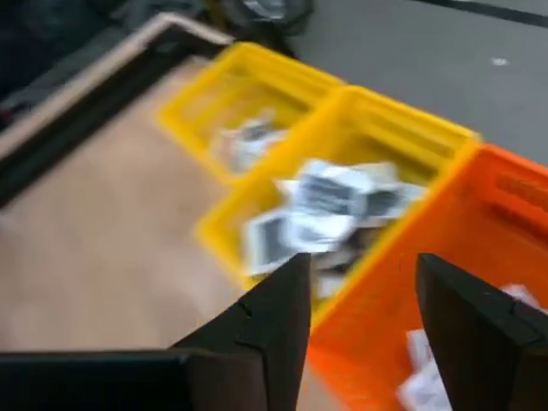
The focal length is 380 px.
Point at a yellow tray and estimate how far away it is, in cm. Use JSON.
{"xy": [254, 80], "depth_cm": 38.2}
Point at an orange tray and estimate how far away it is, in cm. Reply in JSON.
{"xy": [533, 230], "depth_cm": 21.9}
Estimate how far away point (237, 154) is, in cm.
34.0
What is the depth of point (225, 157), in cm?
34.8
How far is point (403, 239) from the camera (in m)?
0.199
